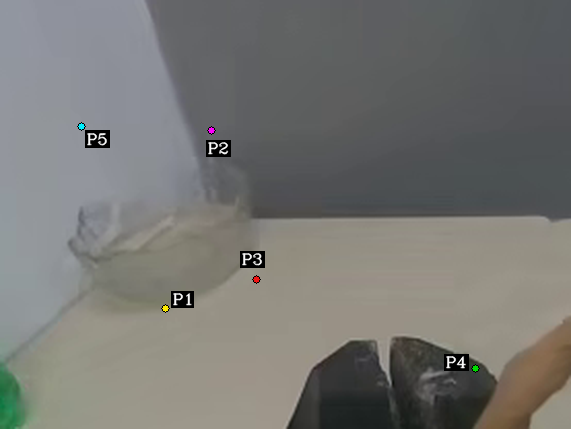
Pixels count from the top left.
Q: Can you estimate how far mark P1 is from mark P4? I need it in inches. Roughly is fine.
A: 25 inches
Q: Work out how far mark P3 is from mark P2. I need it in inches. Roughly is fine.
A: 9 inches
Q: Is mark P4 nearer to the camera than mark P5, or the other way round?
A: Mark P4
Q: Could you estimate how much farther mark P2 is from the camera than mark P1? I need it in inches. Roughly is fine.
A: 7 inches
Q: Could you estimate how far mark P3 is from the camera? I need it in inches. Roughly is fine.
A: 28 inches
